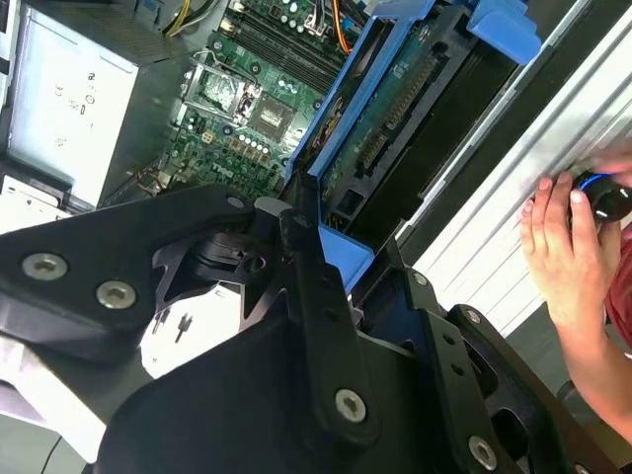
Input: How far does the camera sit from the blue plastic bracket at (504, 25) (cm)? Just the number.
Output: 10.1
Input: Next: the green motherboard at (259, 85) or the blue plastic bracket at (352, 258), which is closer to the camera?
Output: blue plastic bracket
